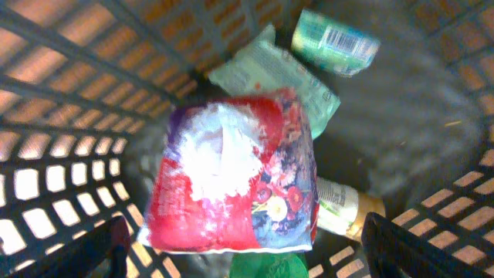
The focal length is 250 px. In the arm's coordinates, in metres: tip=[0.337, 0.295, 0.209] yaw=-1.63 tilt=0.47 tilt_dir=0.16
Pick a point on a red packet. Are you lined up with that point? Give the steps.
Red packet: at (232, 177)
Going straight down, the gripper lands at: (258, 191)
Error right in the image ≈ -0.018 m
Error up in the image ≈ 0.008 m
Image right, in the arm's axes = (cos(yaw), sin(yaw)) = (cos(-1.63), sin(-1.63)) = (-0.059, -0.998)
Image up, in the arm's axes = (-sin(yaw), cos(yaw)) = (0.998, -0.059)
Move = error right × image right + error up × image up = -0.018 × (-0.059, -0.998) + 0.008 × (0.998, -0.059) = (0.009, 0.017) m
New position = tip + move = (0.337, 0.295) + (0.009, 0.017) = (0.346, 0.312) m
Distance to move = √(0.009² + 0.017²) = 0.019 m
Lined up (within 0.02 m)? 0.019 < 0.02, so yes
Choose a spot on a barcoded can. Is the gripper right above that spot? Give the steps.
Barcoded can: at (336, 42)
Going straight down, the gripper lands at: (258, 191)
Error right in the image ≈ 0.064 m
Error up in the image ≈ 0.123 m
Image right, in the arm's axes = (cos(yaw), sin(yaw)) = (cos(-1.63), sin(-1.63)) = (-0.059, -0.998)
Image up, in the arm's axes = (-sin(yaw), cos(yaw)) = (0.998, -0.059)
Move = error right × image right + error up × image up = 0.064 × (-0.059, -0.998) + 0.123 × (0.998, -0.059) = (0.119, -0.071) m
New position = tip + move = (0.337, 0.295) + (0.119, -0.071) = (0.456, 0.224) m
Distance to move = √(0.119² + (-0.071)²) = 0.139 m
Lined up (within 0.02 m)? 0.139 ≥ 0.02, so no
